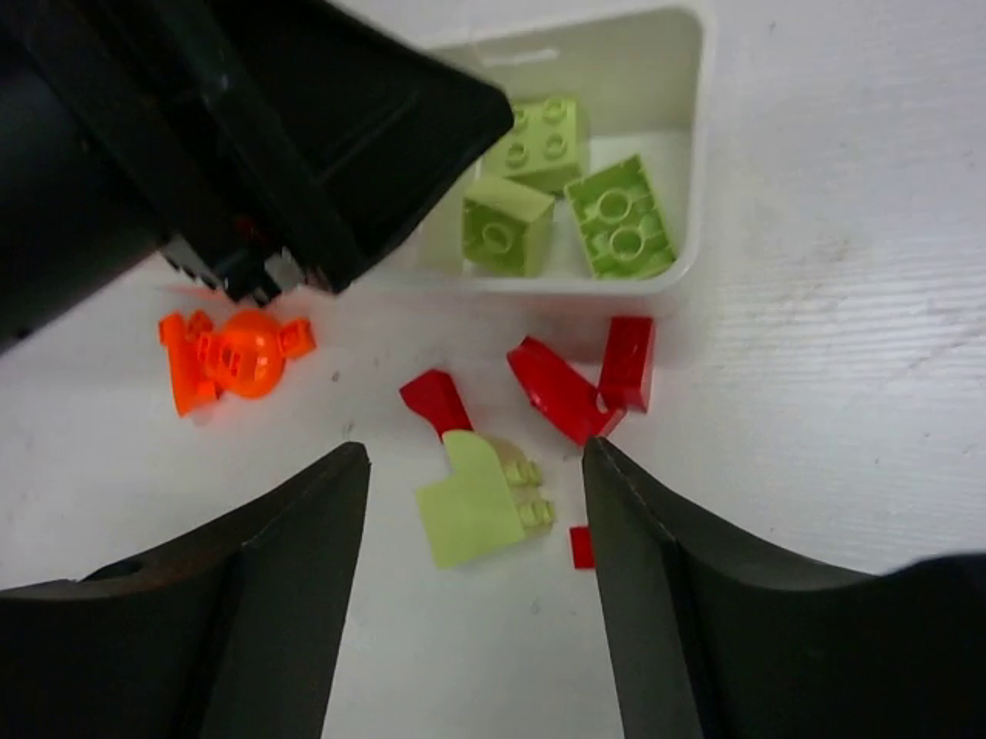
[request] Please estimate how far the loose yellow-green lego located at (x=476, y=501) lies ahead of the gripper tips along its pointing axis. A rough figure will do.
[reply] 0.03 meters
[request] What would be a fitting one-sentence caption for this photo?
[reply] Colourful toy building bricks lie on a white surface beside a pale bin, with black gripper parts in the foreground.
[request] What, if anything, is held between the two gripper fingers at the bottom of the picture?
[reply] Nothing is clearly held
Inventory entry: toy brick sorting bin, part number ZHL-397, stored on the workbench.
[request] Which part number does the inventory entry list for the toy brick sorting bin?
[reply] The part number listed is ZHL-397.
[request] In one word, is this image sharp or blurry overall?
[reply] Blurry
